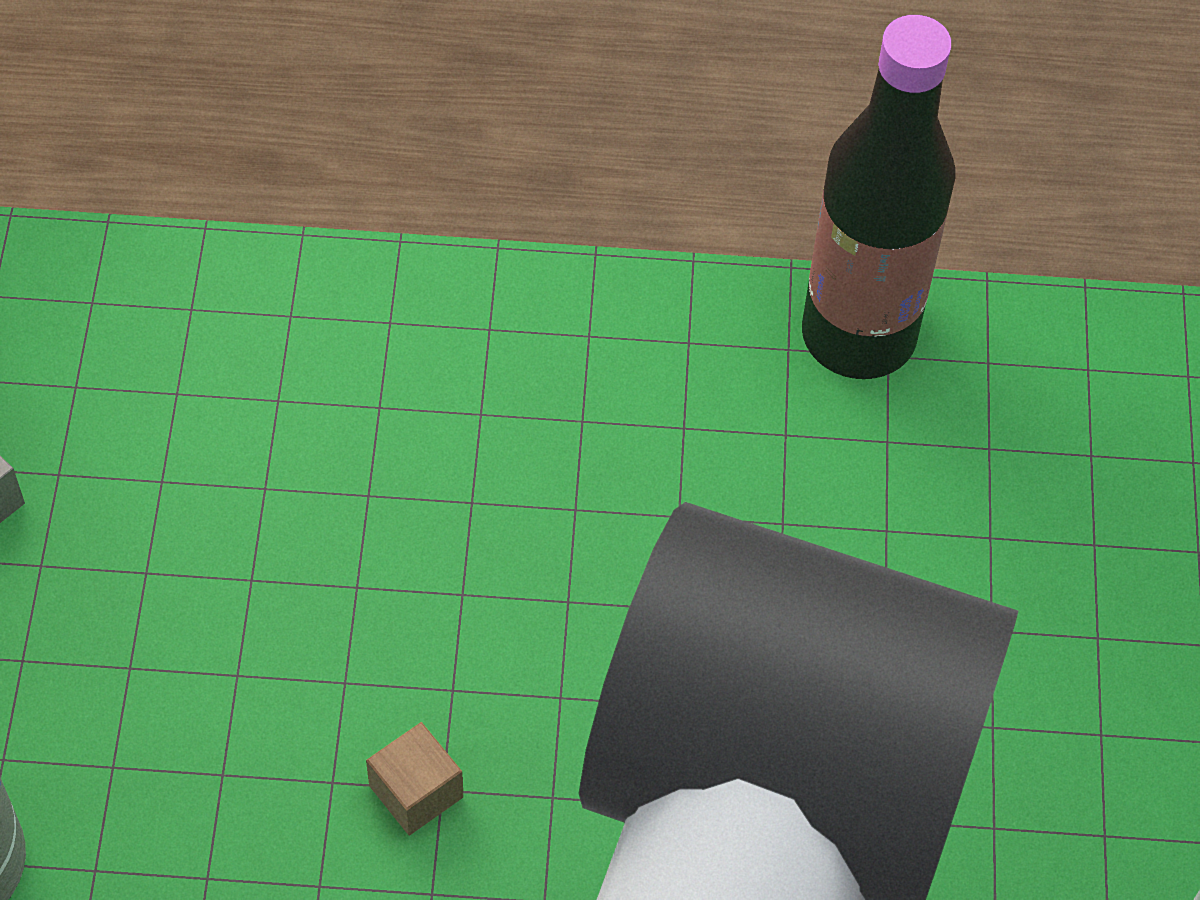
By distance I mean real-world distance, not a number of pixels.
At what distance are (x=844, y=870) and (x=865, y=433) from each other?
0.58 meters

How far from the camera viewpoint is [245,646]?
49.77 inches

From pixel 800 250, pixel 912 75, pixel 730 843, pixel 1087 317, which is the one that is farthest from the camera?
pixel 800 250

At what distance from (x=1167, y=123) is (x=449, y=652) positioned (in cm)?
154.8

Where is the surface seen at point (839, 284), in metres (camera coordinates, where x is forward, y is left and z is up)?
(1.288, -0.116, 0.080)

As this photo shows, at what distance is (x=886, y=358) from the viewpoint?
1.34 m

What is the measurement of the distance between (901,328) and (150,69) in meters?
1.47

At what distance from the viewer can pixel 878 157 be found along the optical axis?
1.21 m

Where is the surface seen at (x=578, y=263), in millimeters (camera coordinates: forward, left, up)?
(1382, 11, 97)

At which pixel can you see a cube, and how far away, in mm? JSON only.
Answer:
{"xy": [415, 778], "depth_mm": 1198}

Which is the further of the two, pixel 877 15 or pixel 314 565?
pixel 877 15

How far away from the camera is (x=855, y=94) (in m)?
2.62

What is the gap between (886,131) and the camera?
3.938ft

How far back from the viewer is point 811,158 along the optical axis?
2583 millimetres

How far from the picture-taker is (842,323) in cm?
131.2

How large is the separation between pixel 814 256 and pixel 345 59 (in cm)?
140.4

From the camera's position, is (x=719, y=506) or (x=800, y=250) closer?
(x=719, y=506)

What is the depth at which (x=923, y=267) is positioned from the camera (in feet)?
4.19
